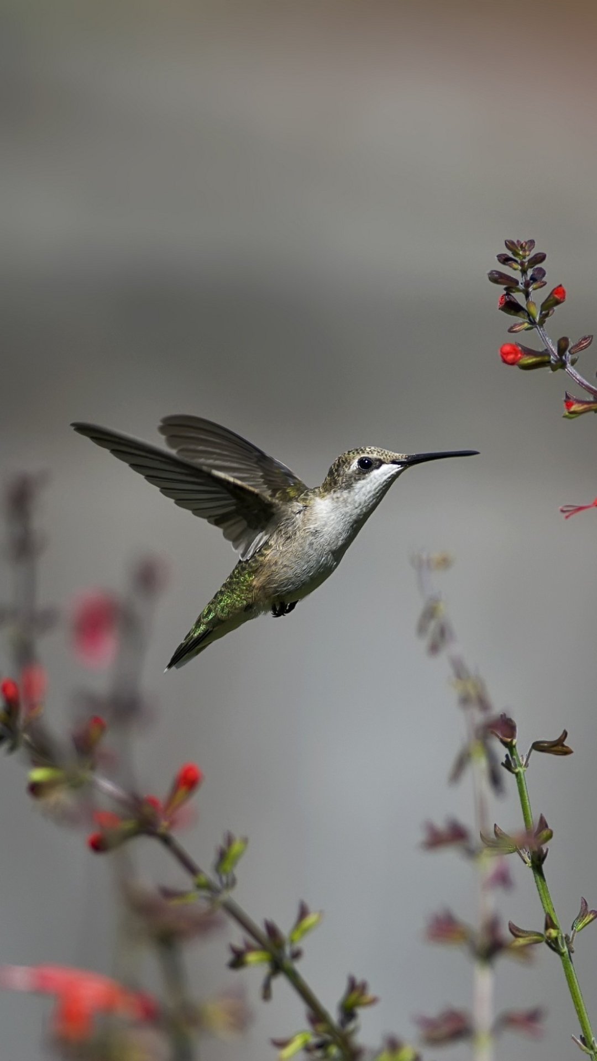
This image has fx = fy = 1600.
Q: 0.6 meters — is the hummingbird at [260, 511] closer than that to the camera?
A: yes
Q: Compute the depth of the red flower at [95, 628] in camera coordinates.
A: Close to 0.344 meters.
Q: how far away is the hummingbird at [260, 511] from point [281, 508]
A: That's roughly 0.005 meters.
